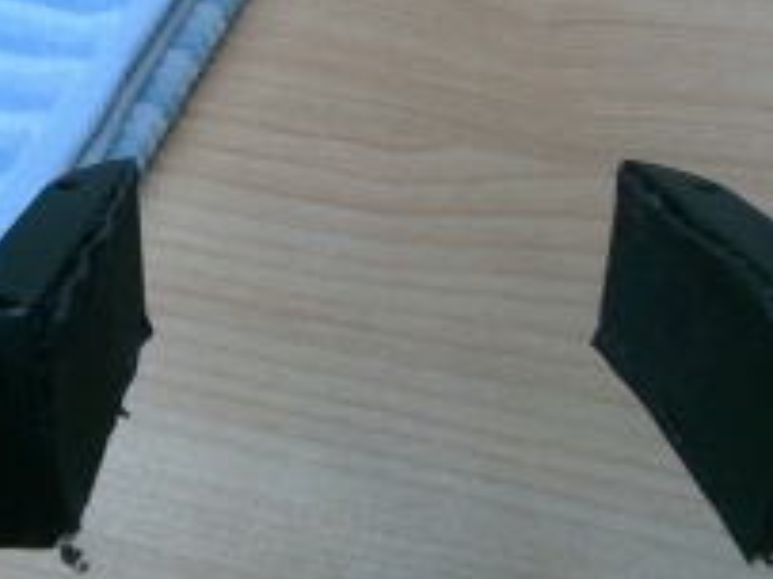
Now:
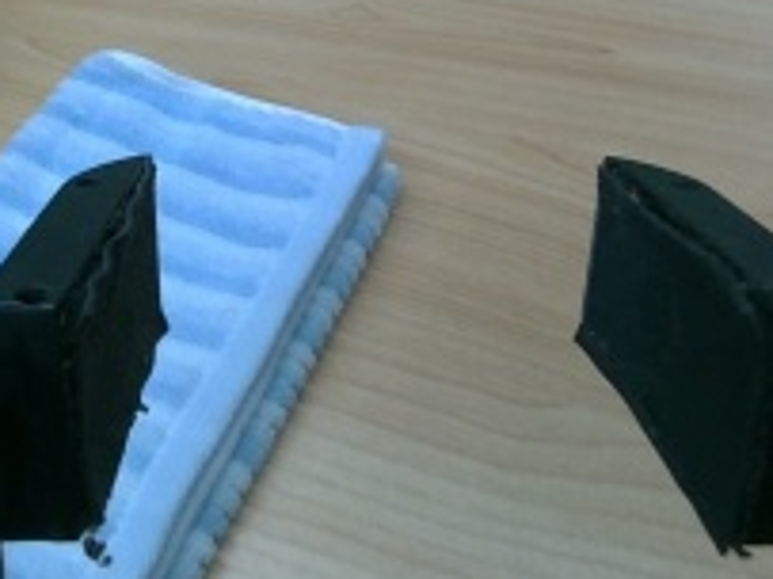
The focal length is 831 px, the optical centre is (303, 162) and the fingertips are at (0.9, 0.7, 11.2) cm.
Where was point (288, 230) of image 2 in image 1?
out of view
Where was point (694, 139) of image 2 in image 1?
out of view
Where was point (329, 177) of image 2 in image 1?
out of view
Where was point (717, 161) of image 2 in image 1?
out of view
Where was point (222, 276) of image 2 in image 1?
[59, 43]
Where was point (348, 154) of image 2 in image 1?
out of view
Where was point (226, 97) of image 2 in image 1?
out of view
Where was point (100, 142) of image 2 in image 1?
out of view
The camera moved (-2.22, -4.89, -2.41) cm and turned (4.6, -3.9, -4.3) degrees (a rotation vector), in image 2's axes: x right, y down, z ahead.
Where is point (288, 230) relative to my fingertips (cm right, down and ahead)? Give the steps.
In image 1: out of view, so can't triangulate
Depth ≈ 24.1 cm
Right of the camera = (x - centre x) · depth / focal length = (288 - 303) · 24.1 / 831 = -0.4 cm
Down from the camera = (y - centre y) · depth / focal length = (230 - 162) · 24.1 / 831 = 2.0 cm
From the fingertips = (right, down, depth) - fingertips = (-0.4, 2.0, 24.1) - (0.9, 0.7, 11.2) = (-1.3, 1.3, 12.9) cm
Between the fingers? no
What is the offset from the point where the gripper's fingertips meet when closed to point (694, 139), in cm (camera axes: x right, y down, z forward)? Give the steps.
In image 1: out of view, so can't triangulate
Depth ≈ 27.8 cm
Right of the camera = (x - centre x) · depth / focal length = (694 - 303) · 27.8 / 831 = 13.1 cm
Down from the camera = (y - centre y) · depth / focal length = (139 - 162) · 27.8 / 831 = -0.8 cm
From the fingertips = (right, down, depth) - fingertips = (13.1, -0.8, 27.8) - (0.9, 0.7, 11.2) = (12.2, -1.5, 16.6) cm
Between the fingers? no
